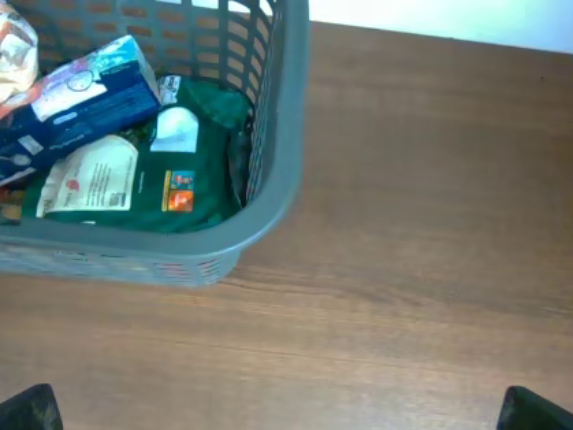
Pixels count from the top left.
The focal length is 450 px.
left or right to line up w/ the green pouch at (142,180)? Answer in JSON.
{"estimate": "left"}
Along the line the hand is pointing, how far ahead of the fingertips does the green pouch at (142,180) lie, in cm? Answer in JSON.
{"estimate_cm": 34.5}
